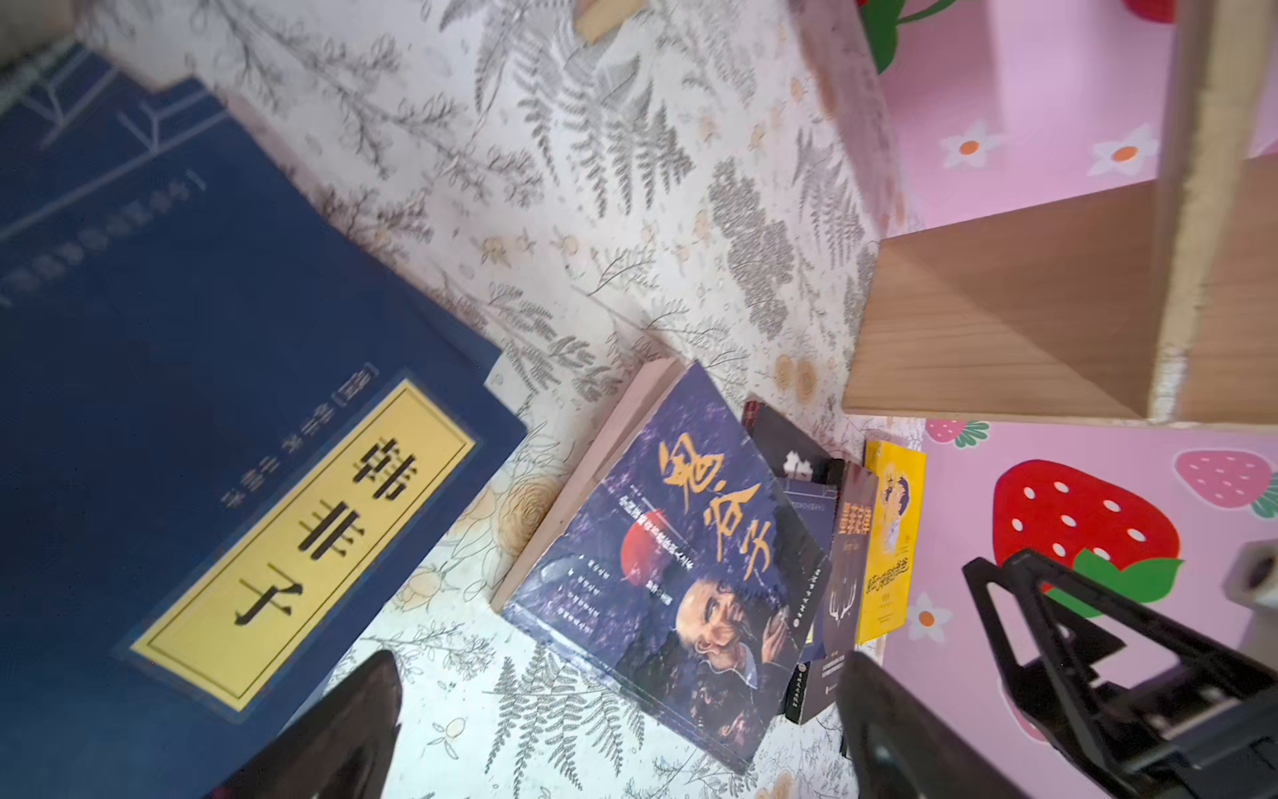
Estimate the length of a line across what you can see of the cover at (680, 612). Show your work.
Real size: about 14.0 cm
Edge pixels: (623, 691), (777, 481)
Size in pixels = sqrt((777 - 623)^2 + (691 - 481)^2) = 260 px
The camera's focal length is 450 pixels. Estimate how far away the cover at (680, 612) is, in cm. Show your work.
Depth = focal length * real size / size in pixels = 450 * 14.0 / 260 = 24.2 cm
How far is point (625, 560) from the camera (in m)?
0.216
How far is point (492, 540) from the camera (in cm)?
20.3
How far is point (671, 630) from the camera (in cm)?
23.7
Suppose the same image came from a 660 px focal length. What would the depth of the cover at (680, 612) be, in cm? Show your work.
Depth = focal length * real size / size in pixels = 660 * 14.0 / 260 = 35.5 cm
